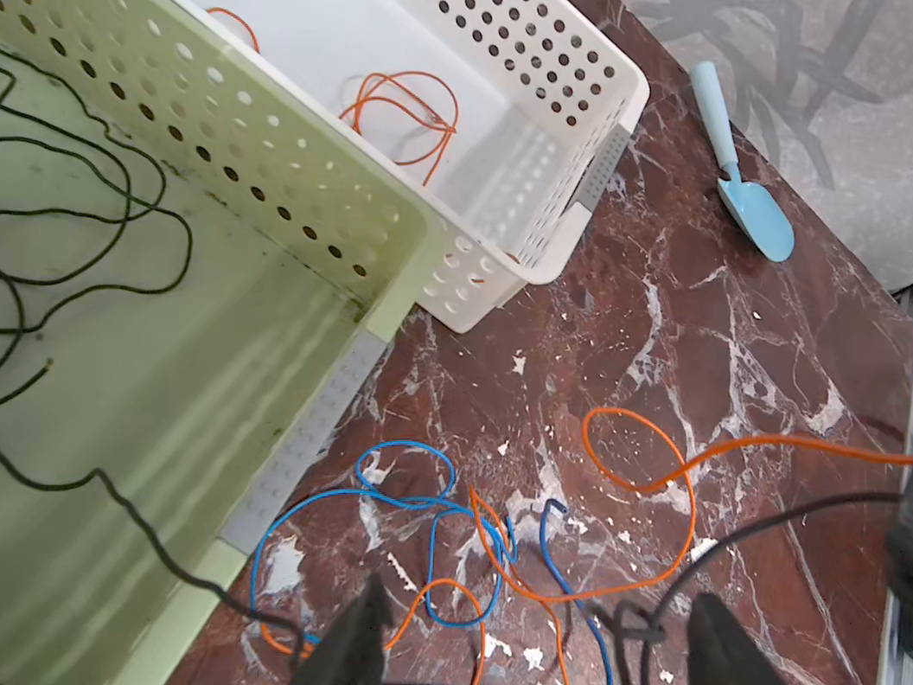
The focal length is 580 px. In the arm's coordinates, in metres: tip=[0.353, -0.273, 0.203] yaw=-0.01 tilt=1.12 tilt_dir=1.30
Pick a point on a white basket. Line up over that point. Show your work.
White basket: pixel (608, 74)
Where the gripper would land: (313, 671)
Offset right in the picture: about 0.118 m
Offset up in the picture: about 0.336 m
Picture right, in the arm's axes = (cos(yaw), sin(yaw)) = (cos(-0.01), sin(-0.01)) = (1.000, -0.010)
Picture up, in the arm's axes = (-sin(yaw), cos(yaw)) = (0.010, 1.000)
Move = offset right * picture right + offset up * picture up = 0.118 * (1.000, -0.010) + 0.336 * (0.010, 1.000) = (0.121, 0.335) m
Goal = tip + move = (0.353, -0.273) + (0.121, 0.335) = (0.474, 0.062) m
Distance to move = sqrt(0.121^2 + 0.335^2) = 0.356 m
Lined up already (within 0.02 m)? 0.356 >= 0.02, so no
